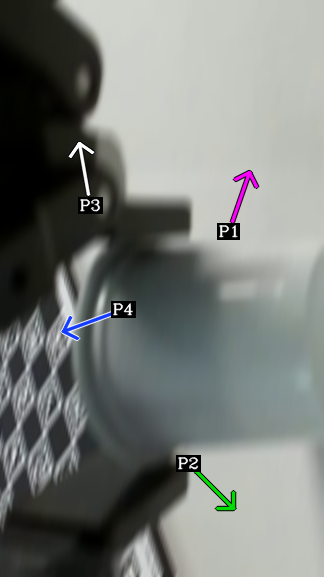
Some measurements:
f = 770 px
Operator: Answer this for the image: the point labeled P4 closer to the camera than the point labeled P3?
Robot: Nope
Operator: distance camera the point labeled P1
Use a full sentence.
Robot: Measured from the camera, the point labeled P1 is 21.4 centimeters away.
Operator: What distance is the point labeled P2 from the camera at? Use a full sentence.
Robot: Looking through the camera, the point labeled P2 is about 24.3 centimeters away.
